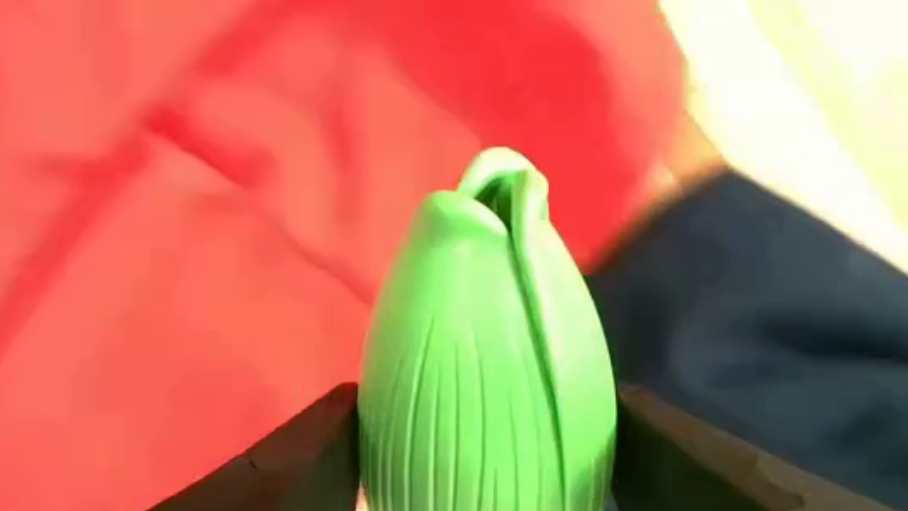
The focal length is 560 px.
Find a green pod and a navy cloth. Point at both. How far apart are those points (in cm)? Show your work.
Green pod: pixel (487, 389), depth ≈ 7.8 cm
Navy cloth: pixel (774, 329), depth ≈ 15.6 cm
Offset in the image plane ≈ 8.8 cm
Depth offset = 15.6 - 7.8 = 7.8 cm
Total distance = √(offset in the image plane² + depth offset²) = √(8.8² + 7.8²) = 11.8 cm
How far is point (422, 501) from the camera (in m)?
0.08
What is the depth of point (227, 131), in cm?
18.8
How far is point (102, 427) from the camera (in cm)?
22.0
